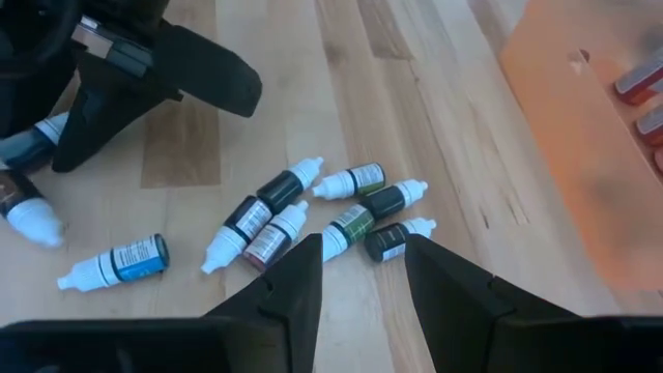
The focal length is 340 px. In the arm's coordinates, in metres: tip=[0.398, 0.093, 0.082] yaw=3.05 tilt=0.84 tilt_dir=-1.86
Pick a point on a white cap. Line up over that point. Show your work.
White cap: pixel (33, 219)
Going straight down, the gripper lands at: (313, 294)
Gap right in the image ≈ -0.146 m
Gap up in the image ≈ 0.029 m
Image right, in the arm's axes = (cos(yaw), sin(yaw)) = (cos(3.05), sin(3.05)) = (-0.996, 0.091)
Image up, in the arm's axes = (-sin(yaw), cos(yaw)) = (-0.091, -0.996)
Move = gap right × image right + gap up × image up = -0.146 × (-0.996, 0.091) + 0.029 × (-0.091, -0.996) = (0.143, -0.042) m
New position = tip + move = (0.398, 0.093) + (0.143, -0.042) = (0.541, 0.051) m
Length of the move = √(0.143² + (-0.042)²) = 0.149 m
Lined up to begin with (within 0.02 m)? 0.149 ≥ 0.02, so no
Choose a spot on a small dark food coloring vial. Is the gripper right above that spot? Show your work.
Small dark food coloring vial: pixel (385, 239)
Going straight down, the gripper lands at: (313, 294)
Gap right in the image ≈ 0.039 m
Gap up in the image ≈ 0.030 m
Image right, in the arm's axes = (cos(yaw), sin(yaw)) = (cos(3.05), sin(3.05)) = (-0.996, 0.091)
Image up, in the arm's axes = (-sin(yaw), cos(yaw)) = (-0.091, -0.996)
Move = gap right × image right + gap up × image up = 0.039 × (-0.996, 0.091) + 0.030 × (-0.091, -0.996) = (-0.042, -0.026) m
New position = tip + move = (0.398, 0.093) + (-0.042, -0.026) = (0.356, 0.067) m
Length of the move = √((-0.042)² + (-0.026)²) = 0.049 m
Lined up (within 0.02 m)? 0.049 ≥ 0.02, so no
